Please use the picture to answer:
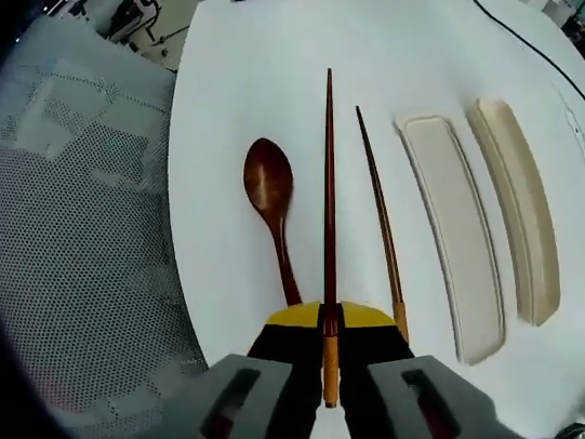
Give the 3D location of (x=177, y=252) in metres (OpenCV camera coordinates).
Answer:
(-0.109, 0.033, 0.197)

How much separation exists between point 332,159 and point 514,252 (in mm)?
195

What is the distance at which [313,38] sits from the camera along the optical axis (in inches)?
8.28

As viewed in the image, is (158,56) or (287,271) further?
(158,56)

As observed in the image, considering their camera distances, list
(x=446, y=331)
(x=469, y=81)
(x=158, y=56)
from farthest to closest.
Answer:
(x=158, y=56)
(x=469, y=81)
(x=446, y=331)

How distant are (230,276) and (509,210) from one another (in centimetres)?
25.8

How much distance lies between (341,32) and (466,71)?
164 millimetres

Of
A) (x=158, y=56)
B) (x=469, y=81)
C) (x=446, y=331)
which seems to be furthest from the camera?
(x=158, y=56)

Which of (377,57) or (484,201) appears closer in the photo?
(484,201)

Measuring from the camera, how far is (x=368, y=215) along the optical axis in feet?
0.561

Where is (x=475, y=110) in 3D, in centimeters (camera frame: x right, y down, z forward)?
(18.0, -10.7, 15.5)

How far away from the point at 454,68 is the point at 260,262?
0.298 meters

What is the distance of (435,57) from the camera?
0.179 m

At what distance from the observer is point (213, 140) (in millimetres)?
208

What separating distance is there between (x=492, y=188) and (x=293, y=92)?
21.6cm

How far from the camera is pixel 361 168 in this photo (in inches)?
6.97

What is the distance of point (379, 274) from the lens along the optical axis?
0.535 ft

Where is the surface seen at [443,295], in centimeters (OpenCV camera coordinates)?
(12.0, 6.6, 15.0)

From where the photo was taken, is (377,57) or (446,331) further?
(377,57)

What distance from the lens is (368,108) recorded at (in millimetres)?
184

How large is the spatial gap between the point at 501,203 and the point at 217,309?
0.275 meters

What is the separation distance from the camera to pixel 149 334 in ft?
0.569

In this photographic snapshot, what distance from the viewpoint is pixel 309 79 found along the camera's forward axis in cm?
20.0
